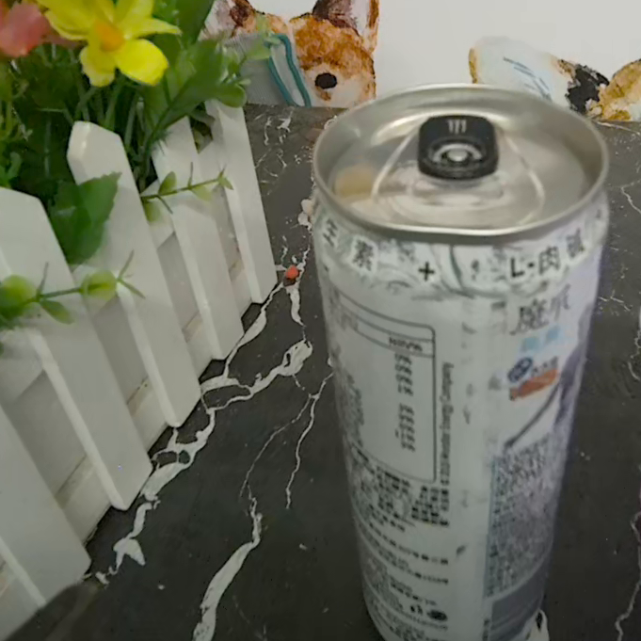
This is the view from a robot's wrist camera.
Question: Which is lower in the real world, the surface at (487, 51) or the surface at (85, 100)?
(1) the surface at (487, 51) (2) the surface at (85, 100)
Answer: (1)

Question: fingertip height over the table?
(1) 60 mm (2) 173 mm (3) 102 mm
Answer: (3)

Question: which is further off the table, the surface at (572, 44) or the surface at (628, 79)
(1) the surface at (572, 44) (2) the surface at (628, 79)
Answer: (1)

